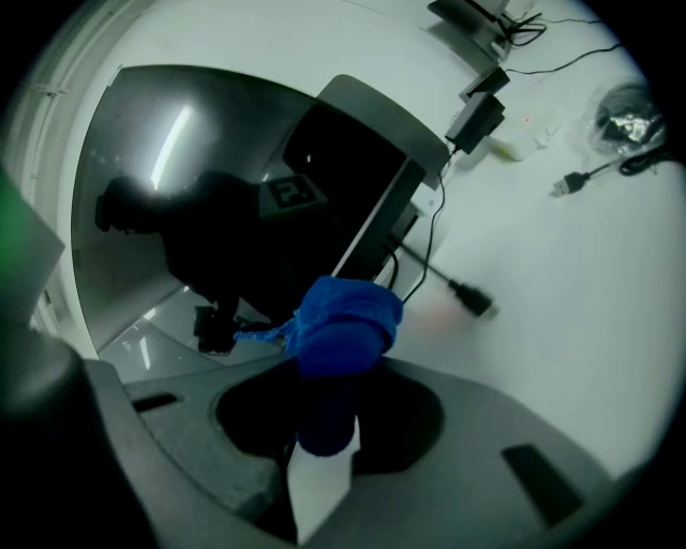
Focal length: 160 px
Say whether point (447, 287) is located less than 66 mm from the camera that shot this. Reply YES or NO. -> NO
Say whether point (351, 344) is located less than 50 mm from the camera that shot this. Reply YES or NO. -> NO
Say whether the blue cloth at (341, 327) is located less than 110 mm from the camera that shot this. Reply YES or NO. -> YES
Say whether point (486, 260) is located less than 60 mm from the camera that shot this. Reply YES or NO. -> NO
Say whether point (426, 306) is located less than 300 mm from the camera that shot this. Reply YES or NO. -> YES
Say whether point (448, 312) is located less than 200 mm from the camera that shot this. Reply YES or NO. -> YES
